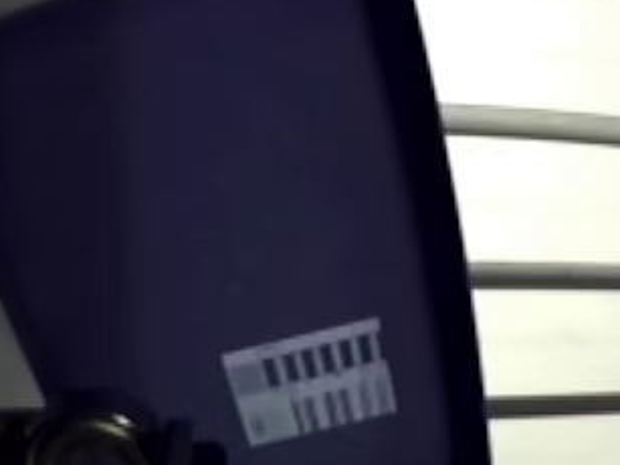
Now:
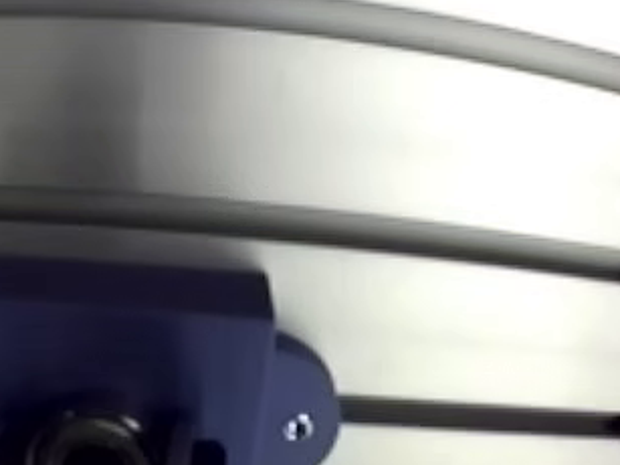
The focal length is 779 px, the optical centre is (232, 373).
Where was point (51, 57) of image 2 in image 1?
out of view
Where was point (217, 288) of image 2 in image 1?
out of view
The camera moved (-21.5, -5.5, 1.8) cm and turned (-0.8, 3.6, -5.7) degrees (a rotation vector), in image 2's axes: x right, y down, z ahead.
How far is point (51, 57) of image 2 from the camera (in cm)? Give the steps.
In image 1: out of view, so can't triangulate
Depth by eye ~ 15.8 cm
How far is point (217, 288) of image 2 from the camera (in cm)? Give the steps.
In image 1: out of view, so can't triangulate
Depth by eye ~ 17.5 cm
